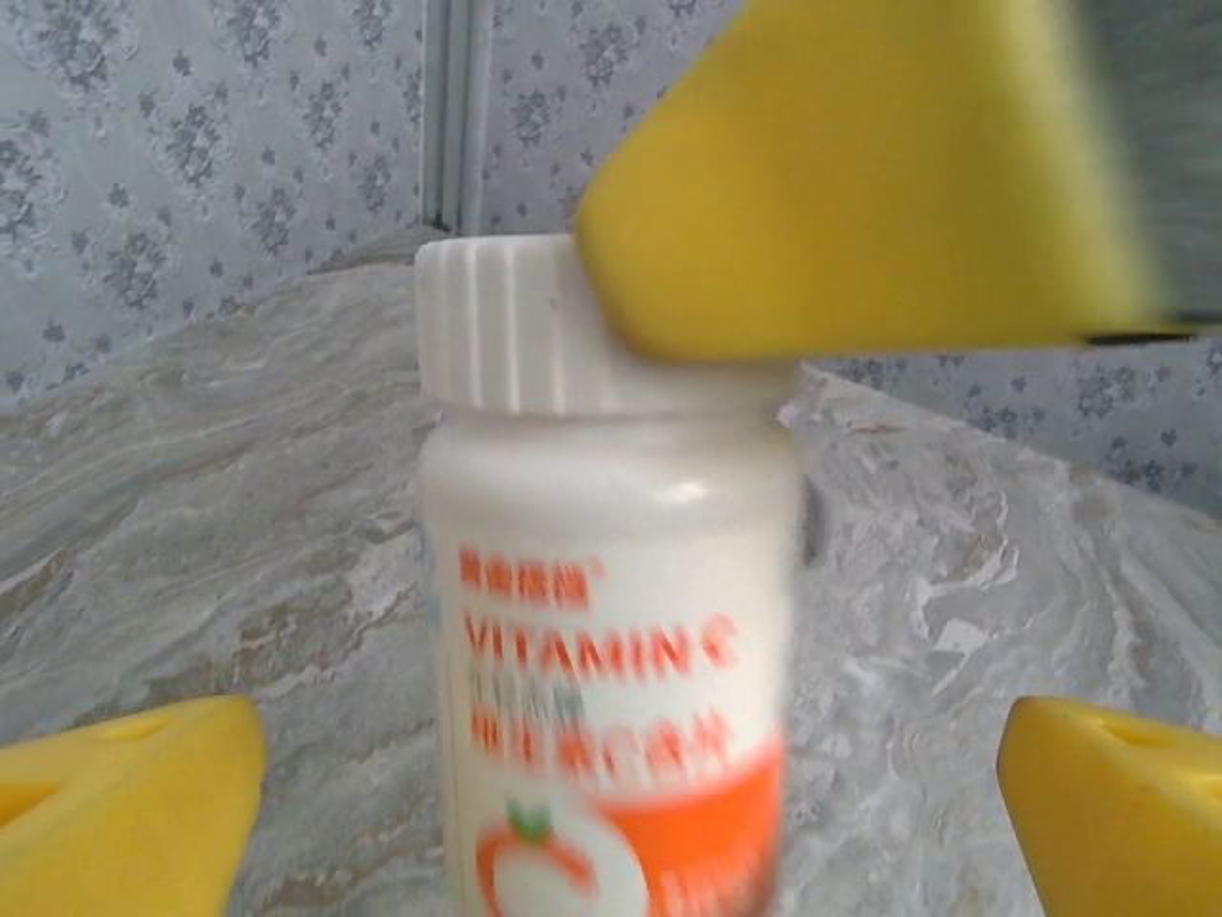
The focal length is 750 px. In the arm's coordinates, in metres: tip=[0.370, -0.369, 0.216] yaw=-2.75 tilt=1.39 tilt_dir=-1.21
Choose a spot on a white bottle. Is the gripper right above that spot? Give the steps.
White bottle: pixel (613, 495)
Going straight down, the gripper lands at: (630, 741)
Gap right in the picture ≈ -0.008 m
Gap up in the picture ≈ -0.004 m
Picture right, in the arm's axes = (cos(yaw), sin(yaw)) = (cos(-2.75), sin(-2.75)) = (-0.924, -0.382)
Picture up, in the arm's axes = (-sin(yaw), cos(yaw)) = (0.382, -0.924)
Move = gap right × picture right + gap up × picture up = -0.008 × (-0.924, -0.382) + (-0.004) × (0.382, -0.924) = (0.006, 0.007) m
Target = tip + move = (0.370, -0.369) + (0.006, 0.007) = (0.376, -0.362) m
Distance to move = √(0.006² + 0.007²) = 0.009 m
Lined up (within 0.02 m)? 0.009 < 0.02, so yes
